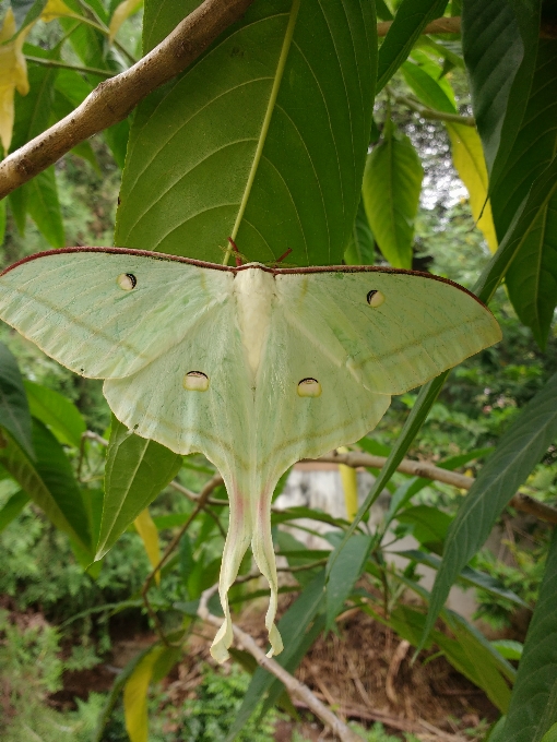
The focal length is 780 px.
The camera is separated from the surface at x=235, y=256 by 205 mm.
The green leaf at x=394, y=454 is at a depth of 211 mm.
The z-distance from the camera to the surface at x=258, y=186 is 203 mm.
